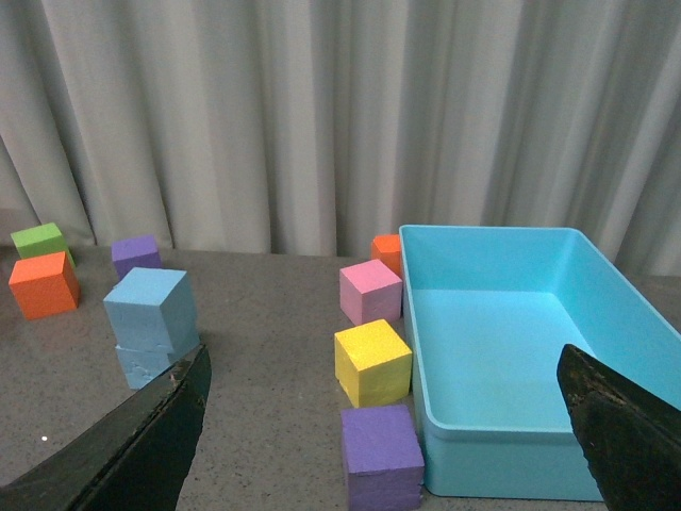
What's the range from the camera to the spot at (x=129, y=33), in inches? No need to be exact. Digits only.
23

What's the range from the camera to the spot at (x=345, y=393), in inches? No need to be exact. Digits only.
18

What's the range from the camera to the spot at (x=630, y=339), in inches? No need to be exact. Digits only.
17

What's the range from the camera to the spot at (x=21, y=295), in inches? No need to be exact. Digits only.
22

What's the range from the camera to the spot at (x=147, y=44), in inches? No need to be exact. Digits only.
23

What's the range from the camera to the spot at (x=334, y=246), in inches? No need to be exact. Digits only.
29

